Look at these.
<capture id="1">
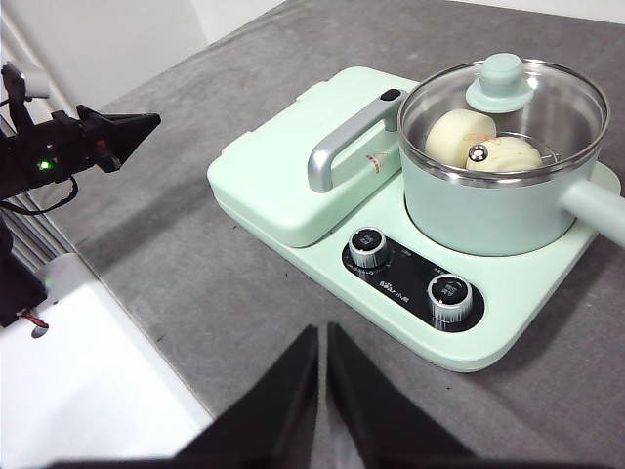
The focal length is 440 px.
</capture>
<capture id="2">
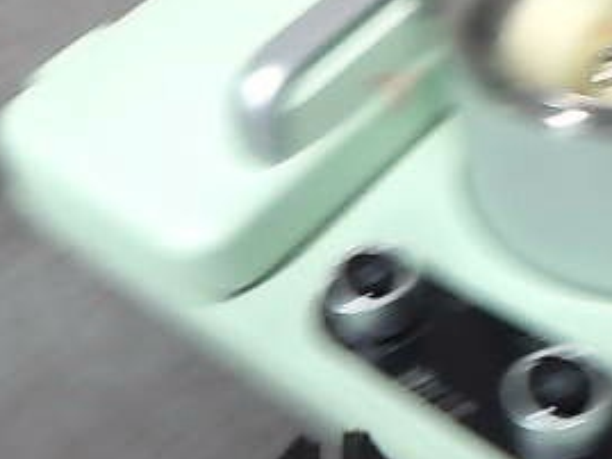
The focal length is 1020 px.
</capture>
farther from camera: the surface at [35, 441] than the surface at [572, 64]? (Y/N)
Y.

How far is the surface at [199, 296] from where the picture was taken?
About 42 cm.

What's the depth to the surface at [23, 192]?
About 49 cm.

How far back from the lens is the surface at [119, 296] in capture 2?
About 51 cm.

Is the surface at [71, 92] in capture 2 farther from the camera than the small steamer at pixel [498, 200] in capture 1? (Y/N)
Y.

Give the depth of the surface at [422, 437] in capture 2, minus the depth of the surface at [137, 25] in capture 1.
-107 cm.

